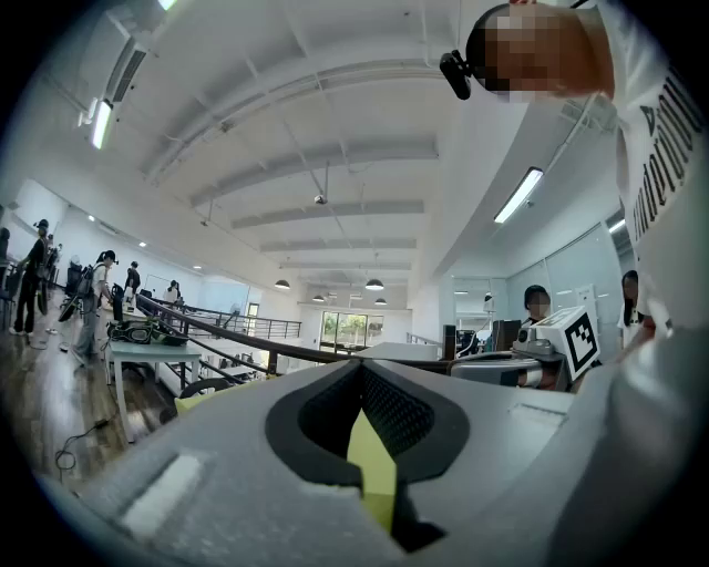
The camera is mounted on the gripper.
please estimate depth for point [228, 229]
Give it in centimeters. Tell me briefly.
The camera is separated from point [228, 229] by 428.6cm.

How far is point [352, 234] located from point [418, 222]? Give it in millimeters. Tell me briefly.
distance from point [352, 234] to point [418, 222] is roughly 1893mm

